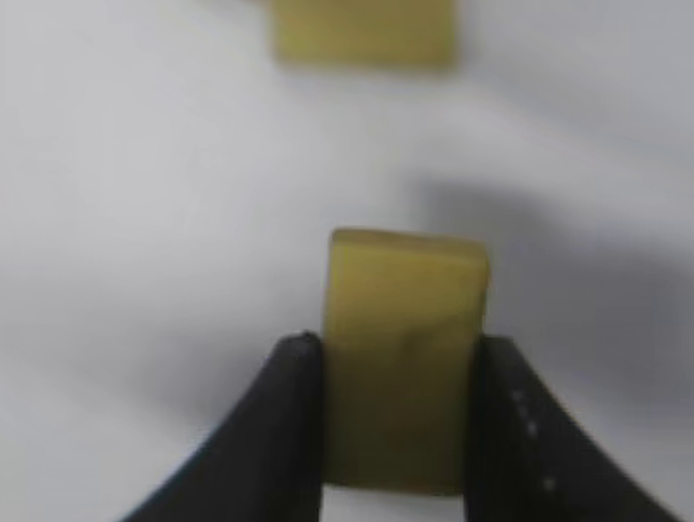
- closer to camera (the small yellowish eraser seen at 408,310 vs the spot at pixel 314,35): The small yellowish eraser seen at 408,310
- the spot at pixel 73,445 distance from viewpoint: 7 inches
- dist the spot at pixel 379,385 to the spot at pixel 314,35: 3 inches
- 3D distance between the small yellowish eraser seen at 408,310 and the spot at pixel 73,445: 4 inches
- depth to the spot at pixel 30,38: 7 inches
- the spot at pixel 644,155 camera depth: 6 inches
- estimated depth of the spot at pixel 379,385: 5 inches
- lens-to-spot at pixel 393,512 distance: 7 inches
